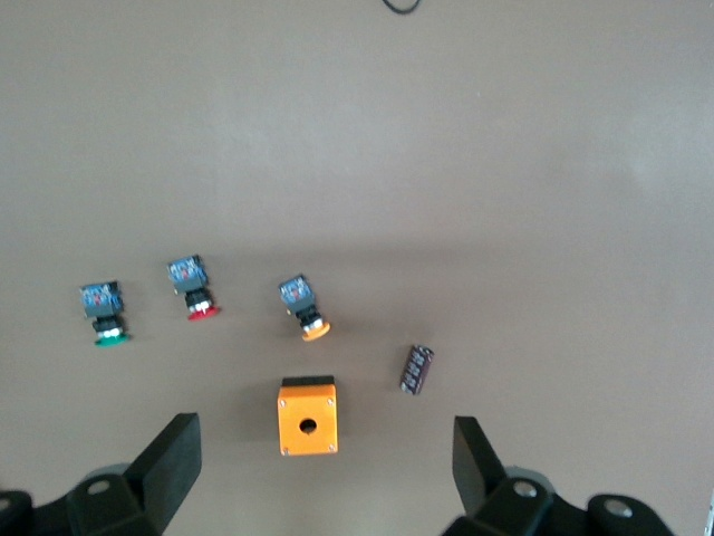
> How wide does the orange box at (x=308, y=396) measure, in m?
Approximately 0.072 m
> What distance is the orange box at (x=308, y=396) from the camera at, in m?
Approximately 0.536 m
